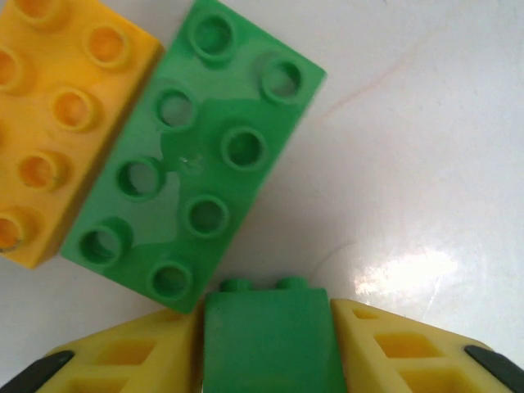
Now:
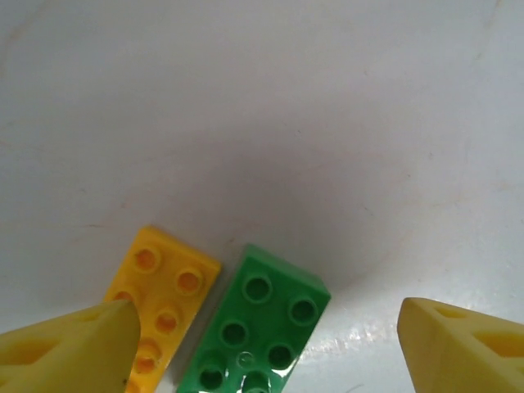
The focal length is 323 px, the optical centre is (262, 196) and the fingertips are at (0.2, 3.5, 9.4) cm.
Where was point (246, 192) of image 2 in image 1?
out of view
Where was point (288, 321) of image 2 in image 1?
[261, 91]
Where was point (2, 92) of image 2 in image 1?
out of view
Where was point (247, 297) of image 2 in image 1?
[197, 48]
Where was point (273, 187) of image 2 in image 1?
out of view
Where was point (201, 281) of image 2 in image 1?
[127, 46]
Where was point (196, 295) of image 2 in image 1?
[120, 70]
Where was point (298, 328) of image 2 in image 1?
[277, 106]
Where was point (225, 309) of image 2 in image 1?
[161, 70]
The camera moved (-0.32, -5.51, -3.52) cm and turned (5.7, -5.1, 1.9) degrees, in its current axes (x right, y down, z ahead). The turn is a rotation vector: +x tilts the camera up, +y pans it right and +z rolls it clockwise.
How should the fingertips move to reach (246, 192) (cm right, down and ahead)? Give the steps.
Match in image 1: out of view, so can't triangulate
Depth by eye ≈ 12.3 cm
Right of the camera = (x - centre x) × depth / focal length = (246 - 262) × 12.3 / 323 = -0.6 cm
Down from the camera = (y - centre y) × depth / focal length = (192 - 196) × 12.3 / 323 = -0.2 cm
From the fingertips = (right, down, depth) - fingertips = (-0.6, -0.2, 12.3) - (0.2, 3.5, 9.4) = (-0.8, -3.7, 2.9) cm
Is that point where the fingertips would close? no
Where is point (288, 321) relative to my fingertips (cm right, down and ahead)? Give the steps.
Match in image 1: (261, 91)
Lens distortion: small
Corrected for the turn = (261, 91) rotated by (-5.7, 5.1, -1.9) degrees = (287, 125)
Parallax in y = 125 - 321 = -196 px
Pixels from centre = 125 - 196 = -71 px
Depth = (focal length × move down - pixels from centre × move ahead) / parallax = (323 × (-5.51) - (-71) × (-3.52)) / (-196) = (-1779.73 - 249.92) / (-196) = -2029.65 / (-196) = 10.4 cm
Right of the camera = (x - centre x) × depth / focal length = (288 - 262) × 10.4 / 323 = 0.8 cm
Down from the camera = (y - centre y) × depth / focal length = (321 - 196) × 10.4 / 323 = 4.0 cm
From the fingertips = (right, down, depth) - fingertips = (0.8, 4.0, 10.4) - (0.2, 3.5, 9.4) = (0.6, 0.5, 1.0) cm
Is that point where the fingertips would close? maybe
